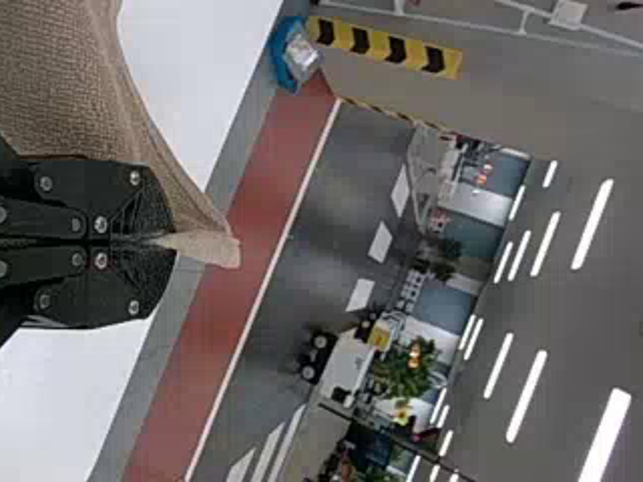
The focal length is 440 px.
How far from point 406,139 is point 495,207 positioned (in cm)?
940.3

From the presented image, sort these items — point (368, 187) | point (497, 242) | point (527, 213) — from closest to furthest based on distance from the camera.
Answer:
point (368, 187), point (527, 213), point (497, 242)

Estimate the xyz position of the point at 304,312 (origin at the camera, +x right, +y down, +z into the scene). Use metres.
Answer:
(-0.173, 0.724, 4.439)

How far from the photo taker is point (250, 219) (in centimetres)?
247.0

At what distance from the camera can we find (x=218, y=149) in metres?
0.44

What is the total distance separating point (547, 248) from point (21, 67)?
871.7cm

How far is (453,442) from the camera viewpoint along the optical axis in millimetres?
9370

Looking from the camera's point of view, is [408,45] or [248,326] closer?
[408,45]

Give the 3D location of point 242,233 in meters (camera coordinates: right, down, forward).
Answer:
(-0.443, -0.039, 2.443)

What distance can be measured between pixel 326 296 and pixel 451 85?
3.33m

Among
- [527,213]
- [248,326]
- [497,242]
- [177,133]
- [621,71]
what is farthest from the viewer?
[497,242]

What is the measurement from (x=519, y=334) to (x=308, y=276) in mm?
5058

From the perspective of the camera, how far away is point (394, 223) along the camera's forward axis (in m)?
8.24

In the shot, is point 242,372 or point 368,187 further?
point 368,187

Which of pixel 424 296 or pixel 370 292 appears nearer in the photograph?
pixel 370 292

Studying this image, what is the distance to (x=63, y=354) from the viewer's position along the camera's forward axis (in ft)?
1.14

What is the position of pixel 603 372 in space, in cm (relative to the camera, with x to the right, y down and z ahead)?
(251.0, 117.1, 383.3)

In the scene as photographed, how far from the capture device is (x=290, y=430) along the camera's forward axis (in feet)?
19.89

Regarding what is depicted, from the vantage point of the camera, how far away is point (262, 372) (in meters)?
3.83

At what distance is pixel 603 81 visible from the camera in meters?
1.80

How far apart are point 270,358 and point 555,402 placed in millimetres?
3162

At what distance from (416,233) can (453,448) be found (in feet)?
19.70

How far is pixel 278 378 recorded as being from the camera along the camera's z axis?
4.42 meters
